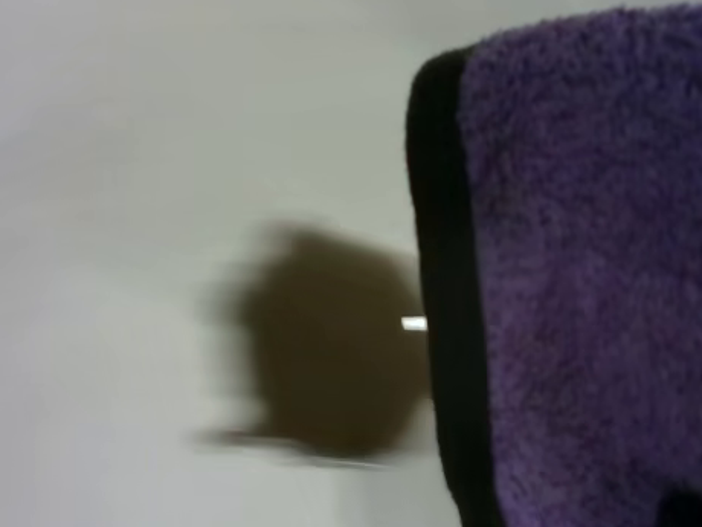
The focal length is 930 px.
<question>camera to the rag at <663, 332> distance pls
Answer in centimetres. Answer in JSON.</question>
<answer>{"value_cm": 10.6}</answer>
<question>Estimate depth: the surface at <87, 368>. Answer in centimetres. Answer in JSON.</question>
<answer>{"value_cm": 20.6}</answer>
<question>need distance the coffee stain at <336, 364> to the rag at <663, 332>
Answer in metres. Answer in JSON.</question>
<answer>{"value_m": 0.102}</answer>
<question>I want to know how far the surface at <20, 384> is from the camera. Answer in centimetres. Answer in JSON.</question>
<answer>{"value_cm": 20.8}</answer>
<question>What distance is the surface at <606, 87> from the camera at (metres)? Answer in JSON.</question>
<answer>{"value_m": 0.106}</answer>
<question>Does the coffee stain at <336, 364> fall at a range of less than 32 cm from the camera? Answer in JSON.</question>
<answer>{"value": true}</answer>
